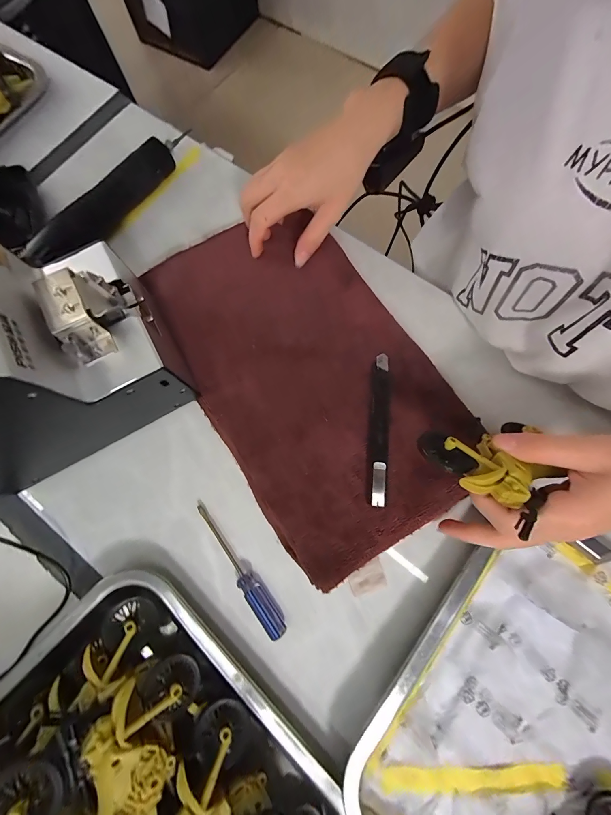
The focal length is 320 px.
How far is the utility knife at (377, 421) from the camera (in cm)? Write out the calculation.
Edges: (381, 354), (376, 507)
Real span across the view ~ 13.4 cm
Span in the image = sqrt((381 - 376)**2 + (507 - 354)**2) = 153 px
Depth = focal length * real span / span in the image = 320 * 13.4 / 153 = 28.0 cm
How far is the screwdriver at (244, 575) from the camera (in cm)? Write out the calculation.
Edges: (197, 501), (282, 636)
Real span across the view ~ 13.2 cm
Span in the image = sqrt((282 - 197)**2 + (636 - 501)**2) = 160 px
Depth = focal length * real span / span in the image = 320 * 13.2 / 160 = 26.4 cm
